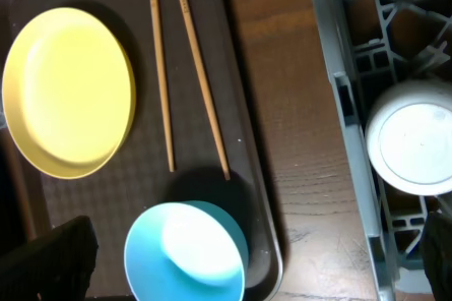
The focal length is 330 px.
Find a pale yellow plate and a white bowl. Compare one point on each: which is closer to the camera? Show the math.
Pale yellow plate: at (68, 84), depth ≈ 37.1 cm
White bowl: at (425, 137), depth ≈ 17.1 cm
Depths: 17.1 < 37.1
Answer: white bowl
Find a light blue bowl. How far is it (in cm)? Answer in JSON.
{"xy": [186, 249], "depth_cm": 33.8}
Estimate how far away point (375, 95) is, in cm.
26.2
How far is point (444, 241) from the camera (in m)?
0.084
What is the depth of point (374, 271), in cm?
18.7
